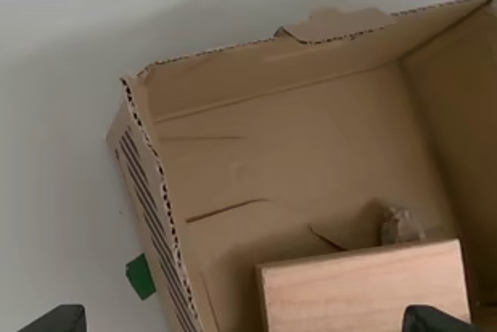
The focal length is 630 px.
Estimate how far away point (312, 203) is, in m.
0.435
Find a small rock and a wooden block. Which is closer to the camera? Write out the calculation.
Small rock: at (396, 224), depth ≈ 42.1 cm
Wooden block: at (362, 300), depth ≈ 38.1 cm
Depths: 38.1 < 42.1
Closer: wooden block
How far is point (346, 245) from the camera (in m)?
0.436
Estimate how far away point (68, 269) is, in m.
0.394
